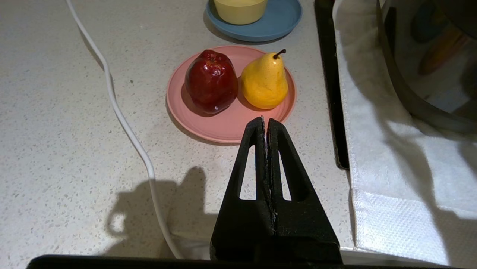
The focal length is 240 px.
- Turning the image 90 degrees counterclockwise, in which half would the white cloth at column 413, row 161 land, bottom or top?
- top
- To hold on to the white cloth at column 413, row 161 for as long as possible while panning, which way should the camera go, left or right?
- right
